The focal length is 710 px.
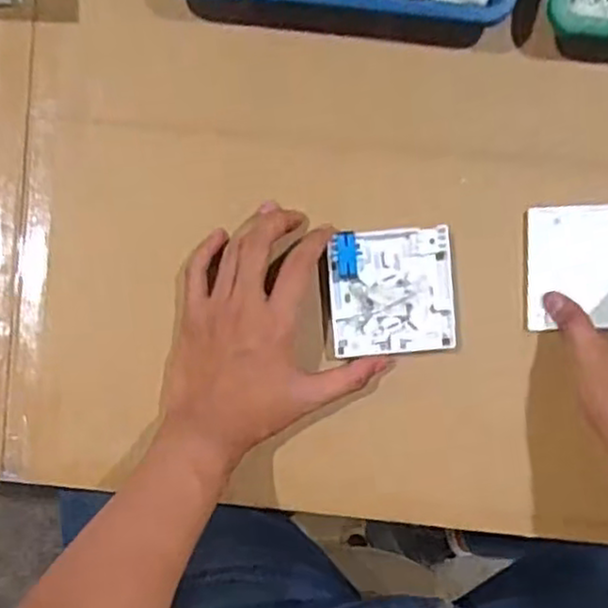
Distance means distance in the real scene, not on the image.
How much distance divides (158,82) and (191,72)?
0.083ft

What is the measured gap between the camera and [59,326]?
53.7 cm

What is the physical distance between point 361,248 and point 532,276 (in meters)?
0.125

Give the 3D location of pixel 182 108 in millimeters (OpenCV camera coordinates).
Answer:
(-91, -138, 557)

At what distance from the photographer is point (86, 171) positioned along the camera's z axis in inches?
21.62

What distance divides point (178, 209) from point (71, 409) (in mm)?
173

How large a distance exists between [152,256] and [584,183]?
1.065 ft

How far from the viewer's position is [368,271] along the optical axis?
0.529 m

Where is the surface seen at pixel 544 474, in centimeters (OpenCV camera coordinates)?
(17.7, 12.8, 52.2)

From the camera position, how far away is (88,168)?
0.550 m

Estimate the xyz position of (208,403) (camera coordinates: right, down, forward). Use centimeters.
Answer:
(-6.5, 6.8, 47.3)

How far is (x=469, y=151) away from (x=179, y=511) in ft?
1.074

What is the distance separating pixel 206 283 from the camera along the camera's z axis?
51.0 cm

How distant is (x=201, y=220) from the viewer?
55.8 centimetres

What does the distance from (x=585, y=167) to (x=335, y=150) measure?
18.4 cm

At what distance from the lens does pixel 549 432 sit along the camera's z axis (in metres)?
0.529

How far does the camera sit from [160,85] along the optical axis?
0.555 m

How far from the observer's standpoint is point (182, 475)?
426 mm
